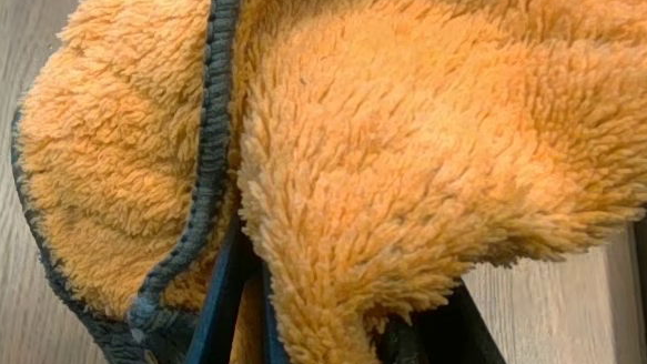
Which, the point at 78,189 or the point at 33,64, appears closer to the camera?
the point at 78,189

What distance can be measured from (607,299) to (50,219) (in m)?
0.678

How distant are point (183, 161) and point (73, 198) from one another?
0.95 inches

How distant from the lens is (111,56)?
127 millimetres

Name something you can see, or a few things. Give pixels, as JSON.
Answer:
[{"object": "cloth", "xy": [443, 91]}]

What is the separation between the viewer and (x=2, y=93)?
703 mm

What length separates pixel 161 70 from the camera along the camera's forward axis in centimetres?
12.0

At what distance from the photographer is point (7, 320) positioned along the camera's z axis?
630 mm

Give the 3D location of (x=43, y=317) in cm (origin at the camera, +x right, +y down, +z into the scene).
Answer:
(-26.3, 12.6, 63.4)

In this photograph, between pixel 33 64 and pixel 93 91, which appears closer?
pixel 93 91

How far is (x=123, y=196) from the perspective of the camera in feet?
0.410

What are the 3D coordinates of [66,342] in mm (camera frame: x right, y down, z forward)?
(-240, 148, 629)

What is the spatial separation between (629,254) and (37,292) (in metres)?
0.582

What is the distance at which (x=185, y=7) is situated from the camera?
12.0 centimetres

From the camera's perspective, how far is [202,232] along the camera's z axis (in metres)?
0.115

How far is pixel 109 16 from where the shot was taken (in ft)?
0.427

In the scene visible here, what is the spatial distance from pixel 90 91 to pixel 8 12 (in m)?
0.694
